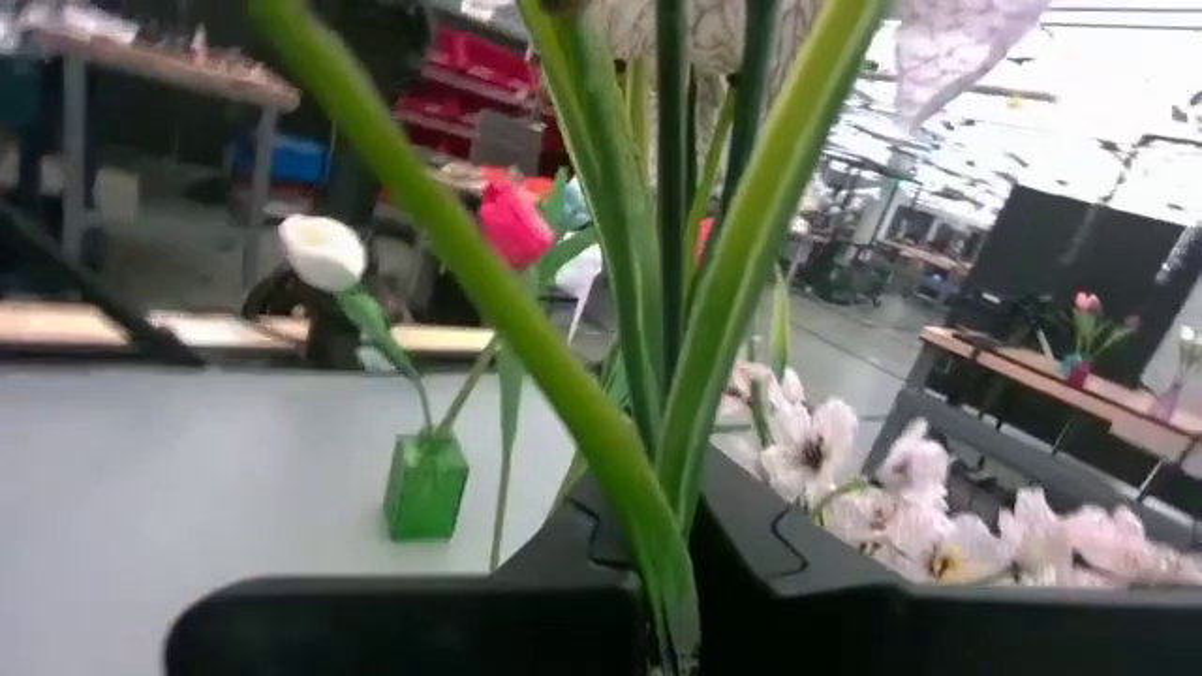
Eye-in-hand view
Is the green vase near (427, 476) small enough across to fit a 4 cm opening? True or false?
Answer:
false
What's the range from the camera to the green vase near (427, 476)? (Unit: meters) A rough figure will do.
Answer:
The camera is 0.48 m from the green vase near (427, 476).
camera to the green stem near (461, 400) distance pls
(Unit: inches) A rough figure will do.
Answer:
The depth is 20 in.
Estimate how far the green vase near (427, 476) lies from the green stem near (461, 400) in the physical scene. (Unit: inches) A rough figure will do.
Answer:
Around 3 in, point to point.
